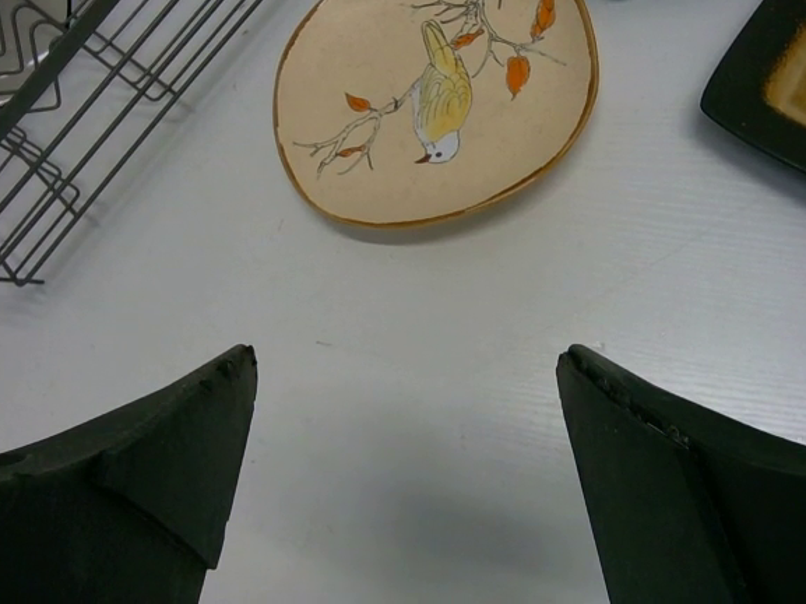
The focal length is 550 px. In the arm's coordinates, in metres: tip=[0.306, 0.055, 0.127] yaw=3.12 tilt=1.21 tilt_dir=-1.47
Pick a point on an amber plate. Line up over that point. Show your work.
Amber plate: pixel (780, 90)
Spot straight below the gripper: (497, 407)
Gap right in the picture ≈ 0.150 m
Gap up in the picture ≈ 0.139 m
Picture right, in the arm's axes = (cos(yaw), sin(yaw)) = (cos(3.12), sin(3.12)) = (-1.000, 0.022)
Picture up, in the arm's axes = (-sin(yaw), cos(yaw)) = (-0.022, -1.000)
Move = gap right × picture right + gap up × picture up = 0.150 × (-1.000, 0.022) + 0.139 × (-0.022, -1.000) = (-0.153, -0.136) m
New position = tip + move = (0.306, 0.055) + (-0.153, -0.136) = (0.153, -0.081) m
Distance to move = √((-0.153)² + (-0.136)²) = 0.205 m
Lined up before moving (within 0.02 m)? 0.205 ≥ 0.02, so no
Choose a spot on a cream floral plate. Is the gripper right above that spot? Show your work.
Cream floral plate: pixel (436, 83)
Spot straight below the gripper: (497, 407)
Gap right in the picture ≈ -0.021 m
Gap up in the picture ≈ 0.191 m
Picture right, in the arm's axes = (cos(yaw), sin(yaw)) = (cos(3.12), sin(3.12)) = (-1.000, 0.022)
Picture up, in the arm's axes = (-sin(yaw), cos(yaw)) = (-0.022, -1.000)
Move = gap right × picture right + gap up × picture up = -0.021 × (-1.000, 0.022) + 0.191 × (-0.022, -1.000) = (0.017, -0.191) m
New position = tip + move = (0.306, 0.055) + (0.017, -0.191) = (0.323, -0.136) m
Distance to move = √(0.017² + (-0.191)²) = 0.192 m
Lined up (within 0.02 m)? 0.192 ≥ 0.02, so no
